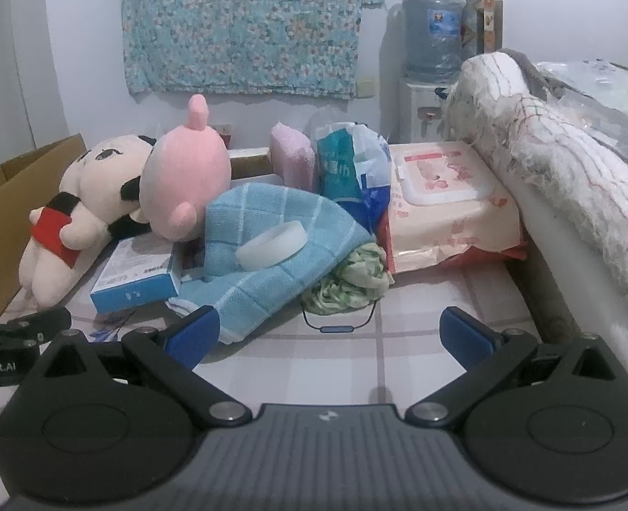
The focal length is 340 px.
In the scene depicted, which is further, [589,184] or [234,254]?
[234,254]

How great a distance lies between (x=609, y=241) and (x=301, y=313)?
0.223 m

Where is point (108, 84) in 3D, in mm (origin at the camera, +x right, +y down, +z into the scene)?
(-1039, -822, 1362)

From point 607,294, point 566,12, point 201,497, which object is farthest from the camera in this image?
point 566,12

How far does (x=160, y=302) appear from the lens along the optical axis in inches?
11.99

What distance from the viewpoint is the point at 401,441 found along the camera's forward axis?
0.053 meters

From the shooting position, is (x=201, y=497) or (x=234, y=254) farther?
(x=234, y=254)

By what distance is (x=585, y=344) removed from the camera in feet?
0.234

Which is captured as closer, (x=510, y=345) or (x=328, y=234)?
(x=510, y=345)

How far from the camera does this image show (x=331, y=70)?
4.920 ft

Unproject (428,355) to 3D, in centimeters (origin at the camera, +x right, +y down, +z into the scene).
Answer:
(8.0, 7.2, 23.1)

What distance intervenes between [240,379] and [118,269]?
0.159m

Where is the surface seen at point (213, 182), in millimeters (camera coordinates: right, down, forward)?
(-87, -62, 286)

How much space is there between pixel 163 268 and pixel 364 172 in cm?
18.6

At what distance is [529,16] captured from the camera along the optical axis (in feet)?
3.747

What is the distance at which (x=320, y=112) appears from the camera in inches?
64.63

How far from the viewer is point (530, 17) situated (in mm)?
1141

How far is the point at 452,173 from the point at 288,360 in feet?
0.658

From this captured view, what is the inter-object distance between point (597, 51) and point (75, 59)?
8.584 ft

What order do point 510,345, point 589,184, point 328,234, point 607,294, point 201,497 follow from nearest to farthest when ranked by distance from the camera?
point 201,497, point 510,345, point 607,294, point 589,184, point 328,234

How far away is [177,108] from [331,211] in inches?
67.90

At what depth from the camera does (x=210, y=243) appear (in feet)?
0.961

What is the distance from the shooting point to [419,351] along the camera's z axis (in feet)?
0.773
